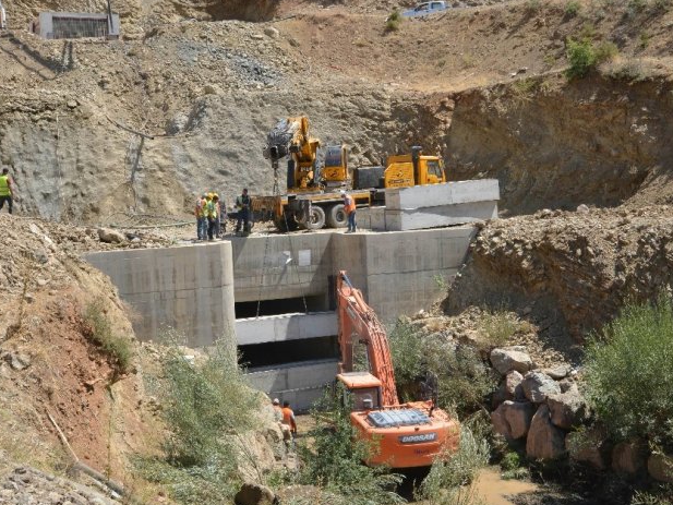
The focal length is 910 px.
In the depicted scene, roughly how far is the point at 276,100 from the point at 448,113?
256 inches

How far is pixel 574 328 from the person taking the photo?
70.7 ft

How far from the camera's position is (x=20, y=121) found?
30.2m

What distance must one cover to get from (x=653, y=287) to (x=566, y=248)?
8.75ft

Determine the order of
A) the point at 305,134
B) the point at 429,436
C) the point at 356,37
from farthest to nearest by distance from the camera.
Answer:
the point at 356,37
the point at 305,134
the point at 429,436

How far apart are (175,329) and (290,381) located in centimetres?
373

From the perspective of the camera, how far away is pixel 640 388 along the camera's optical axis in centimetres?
1578

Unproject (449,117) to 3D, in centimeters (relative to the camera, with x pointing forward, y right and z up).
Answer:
(3406, 425, 507)

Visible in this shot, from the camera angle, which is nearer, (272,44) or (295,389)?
(295,389)

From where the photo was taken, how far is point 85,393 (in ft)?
41.7

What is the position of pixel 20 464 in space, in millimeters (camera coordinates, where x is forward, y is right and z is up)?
(8912, -3126, -2091)

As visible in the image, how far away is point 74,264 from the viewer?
56.1 ft

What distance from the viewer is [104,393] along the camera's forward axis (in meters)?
13.3

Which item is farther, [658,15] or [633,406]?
[658,15]

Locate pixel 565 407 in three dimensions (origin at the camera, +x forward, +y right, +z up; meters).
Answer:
(17.92, 4.50, -3.04)

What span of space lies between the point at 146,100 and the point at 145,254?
605 inches

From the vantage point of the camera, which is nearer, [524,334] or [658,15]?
[524,334]

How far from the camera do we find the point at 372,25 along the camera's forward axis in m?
41.7

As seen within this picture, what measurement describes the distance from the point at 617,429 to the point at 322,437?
17.4 feet

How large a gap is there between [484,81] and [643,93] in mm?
7197

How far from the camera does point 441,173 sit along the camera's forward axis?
87.5ft

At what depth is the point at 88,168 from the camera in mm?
30527

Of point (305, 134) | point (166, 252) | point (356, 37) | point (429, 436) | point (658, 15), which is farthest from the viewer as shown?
point (356, 37)
